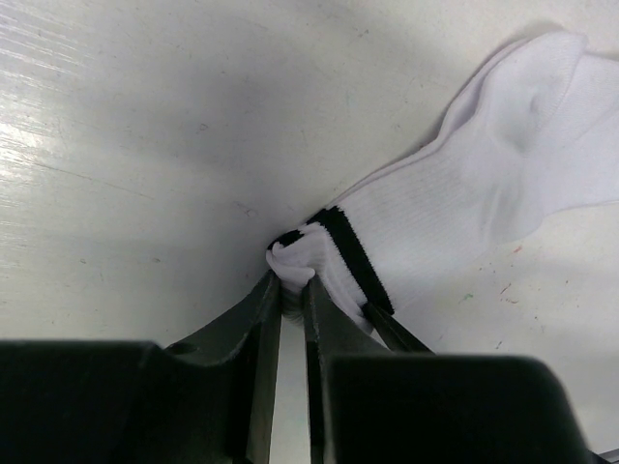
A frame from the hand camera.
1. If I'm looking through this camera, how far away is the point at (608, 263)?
Roughly 26.8 cm
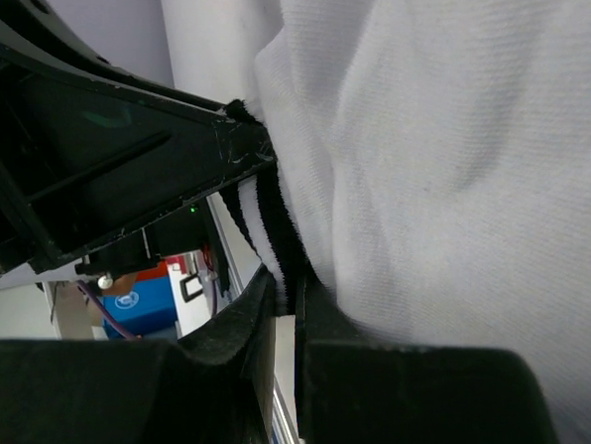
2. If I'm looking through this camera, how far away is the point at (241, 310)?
Roughly 9.5 cm
